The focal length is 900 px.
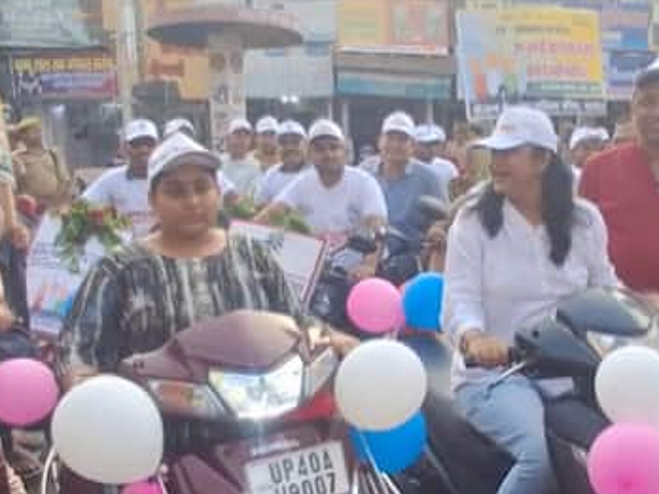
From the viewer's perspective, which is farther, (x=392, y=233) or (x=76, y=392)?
(x=392, y=233)

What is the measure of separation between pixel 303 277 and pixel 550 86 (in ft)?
33.2

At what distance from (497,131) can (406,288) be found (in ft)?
2.58

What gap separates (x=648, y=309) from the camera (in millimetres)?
2320

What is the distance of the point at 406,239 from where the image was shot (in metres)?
5.64

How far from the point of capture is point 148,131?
20.4 ft

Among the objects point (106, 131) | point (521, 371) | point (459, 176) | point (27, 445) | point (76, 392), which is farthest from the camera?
point (106, 131)

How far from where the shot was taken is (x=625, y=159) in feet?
11.1

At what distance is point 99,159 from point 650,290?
1893 cm

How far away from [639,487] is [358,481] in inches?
25.0

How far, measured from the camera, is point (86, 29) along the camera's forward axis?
20.9m

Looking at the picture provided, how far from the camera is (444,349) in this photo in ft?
12.4

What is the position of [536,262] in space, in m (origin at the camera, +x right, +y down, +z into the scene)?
(0.68, 0.05, 2.89)

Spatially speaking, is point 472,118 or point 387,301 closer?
point 387,301

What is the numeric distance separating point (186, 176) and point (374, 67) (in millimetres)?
18612

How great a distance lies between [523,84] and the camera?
13207 millimetres

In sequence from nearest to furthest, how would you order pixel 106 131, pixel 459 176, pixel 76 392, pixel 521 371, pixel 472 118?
pixel 76 392, pixel 521 371, pixel 459 176, pixel 472 118, pixel 106 131

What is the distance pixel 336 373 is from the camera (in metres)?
2.14

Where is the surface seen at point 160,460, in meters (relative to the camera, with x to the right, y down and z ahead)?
(-0.36, 0.46, 2.00)

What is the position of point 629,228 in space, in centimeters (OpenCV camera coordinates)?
(115, -7, 335)

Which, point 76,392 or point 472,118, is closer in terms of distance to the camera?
point 76,392

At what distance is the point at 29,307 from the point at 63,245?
2.19ft

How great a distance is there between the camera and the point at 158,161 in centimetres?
266
